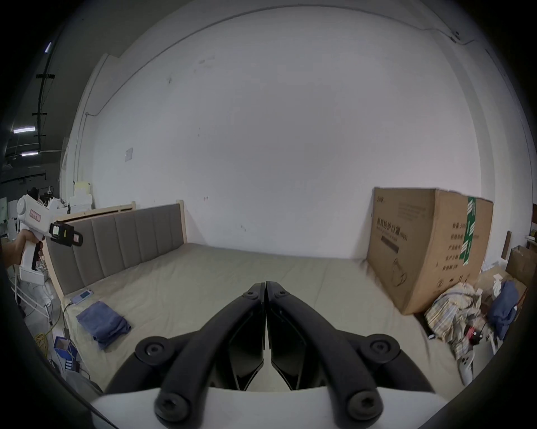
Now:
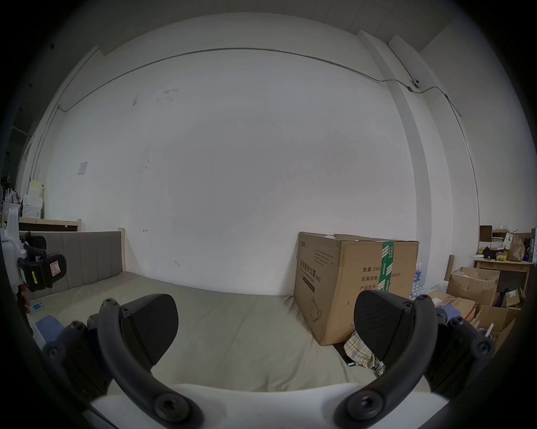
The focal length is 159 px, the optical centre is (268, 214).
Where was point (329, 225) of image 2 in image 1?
[403, 180]
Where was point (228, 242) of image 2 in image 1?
[298, 201]
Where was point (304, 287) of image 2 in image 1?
[382, 248]
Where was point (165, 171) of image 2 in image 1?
[220, 135]
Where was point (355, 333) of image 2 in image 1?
[437, 301]
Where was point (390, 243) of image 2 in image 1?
[473, 199]
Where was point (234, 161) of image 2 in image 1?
[296, 114]
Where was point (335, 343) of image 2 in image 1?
[415, 313]
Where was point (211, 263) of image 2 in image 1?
[280, 225]
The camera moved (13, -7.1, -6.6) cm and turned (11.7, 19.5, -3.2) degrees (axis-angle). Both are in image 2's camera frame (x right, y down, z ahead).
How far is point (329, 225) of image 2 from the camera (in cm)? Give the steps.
In image 1: (403, 180)
Lens distortion: too large to triangulate
Depth ≈ 118.3 cm
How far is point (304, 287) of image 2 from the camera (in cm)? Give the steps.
In image 1: (382, 248)
Lens distortion: too large to triangulate
Depth ≈ 90.2 cm
